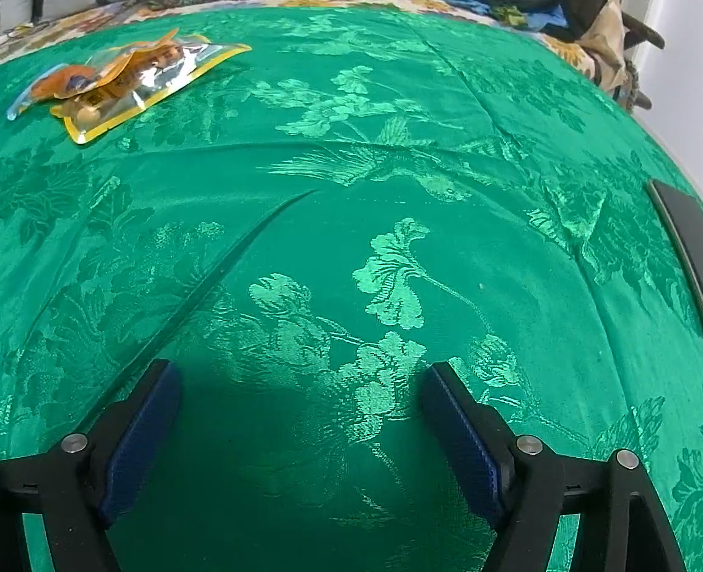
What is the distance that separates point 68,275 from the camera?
133mm

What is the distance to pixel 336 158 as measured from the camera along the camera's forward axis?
0.636 feet

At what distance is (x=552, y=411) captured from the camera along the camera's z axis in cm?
12.4

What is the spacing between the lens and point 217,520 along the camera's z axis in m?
0.093

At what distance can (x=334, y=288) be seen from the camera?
0.146m

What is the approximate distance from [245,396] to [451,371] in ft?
0.219

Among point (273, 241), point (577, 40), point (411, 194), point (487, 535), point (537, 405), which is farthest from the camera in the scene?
point (577, 40)

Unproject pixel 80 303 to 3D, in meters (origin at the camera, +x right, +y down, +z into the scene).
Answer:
(-0.110, 0.009, 0.126)

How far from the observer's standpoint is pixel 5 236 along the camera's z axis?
0.458 feet

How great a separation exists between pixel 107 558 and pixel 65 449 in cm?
3.3

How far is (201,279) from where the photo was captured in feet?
0.463

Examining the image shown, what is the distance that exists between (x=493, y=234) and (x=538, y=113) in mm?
177

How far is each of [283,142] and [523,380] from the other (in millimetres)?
170

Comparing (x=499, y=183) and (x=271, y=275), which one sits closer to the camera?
(x=271, y=275)

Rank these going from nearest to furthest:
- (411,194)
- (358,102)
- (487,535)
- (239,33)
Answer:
(487,535) < (411,194) < (358,102) < (239,33)

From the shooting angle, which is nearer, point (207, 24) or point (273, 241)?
point (273, 241)

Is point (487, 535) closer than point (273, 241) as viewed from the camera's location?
Yes

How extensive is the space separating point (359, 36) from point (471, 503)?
1.298 feet

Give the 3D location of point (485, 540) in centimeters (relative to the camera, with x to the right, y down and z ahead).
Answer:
(4.6, 8.2, 9.7)

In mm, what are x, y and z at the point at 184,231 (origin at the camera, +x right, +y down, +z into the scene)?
(-74, -24, 154)

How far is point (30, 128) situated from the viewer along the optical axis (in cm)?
20.2

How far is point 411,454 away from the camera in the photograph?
113 millimetres

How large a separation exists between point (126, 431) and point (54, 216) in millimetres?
150
